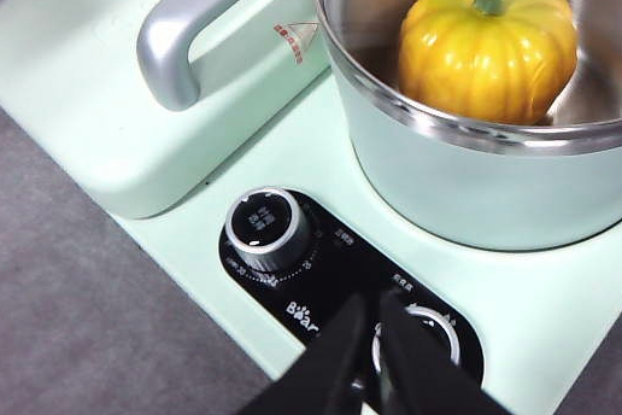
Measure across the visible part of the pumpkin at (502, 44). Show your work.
Real size ≈ 7.7 cm
Opposite edges: (400, 32), (576, 54)
Apparent size = sqrt((576 - 400)^2 + (54 - 32)^2) = 177 px
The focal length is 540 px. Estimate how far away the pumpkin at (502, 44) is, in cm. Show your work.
Depth = focal length * real size / apparent size = 540 * 7.7 / 177 = 23.5 cm
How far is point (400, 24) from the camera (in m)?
0.253
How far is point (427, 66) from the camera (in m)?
0.234
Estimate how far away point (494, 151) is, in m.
0.171
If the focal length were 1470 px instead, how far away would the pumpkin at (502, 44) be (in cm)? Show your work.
Depth = focal length * real size / apparent size = 1470 * 7.7 / 177 = 63.9 cm
